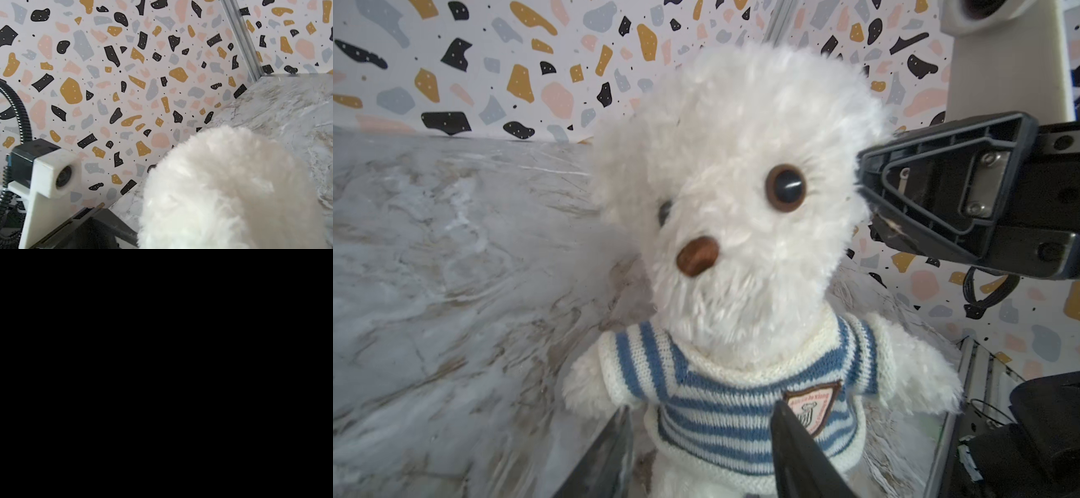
* **the point at (x=185, y=71) z distance from camera:** 30.7 inches.
* **distance between the point at (x=97, y=212) and the point at (x=185, y=71):** 23.6 inches.
* **3D dist the point at (x=76, y=38) to the point at (x=179, y=239):** 27.2 inches.
